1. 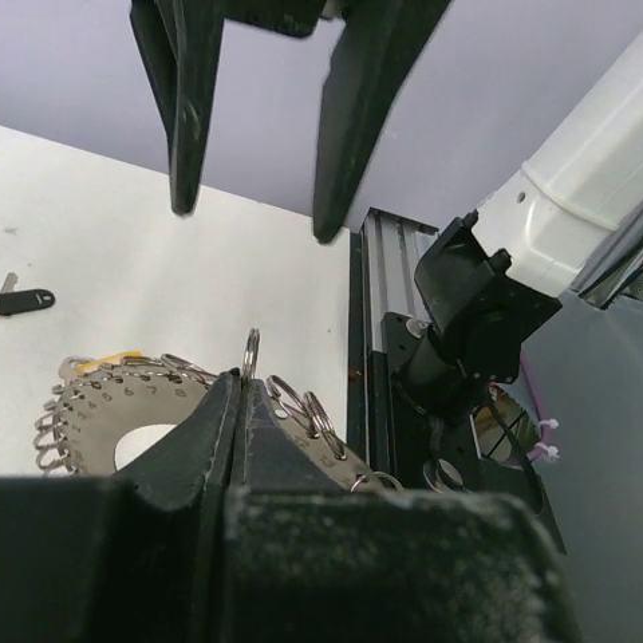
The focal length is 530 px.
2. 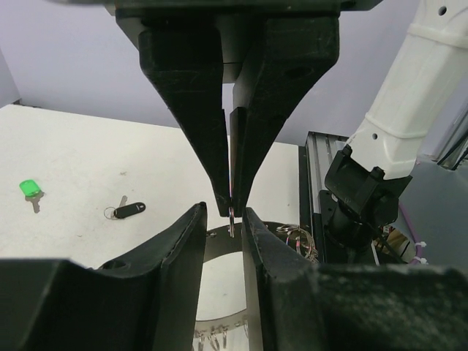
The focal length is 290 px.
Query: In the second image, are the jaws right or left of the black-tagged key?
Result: Right
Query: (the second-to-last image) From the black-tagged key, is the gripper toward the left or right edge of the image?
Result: Right
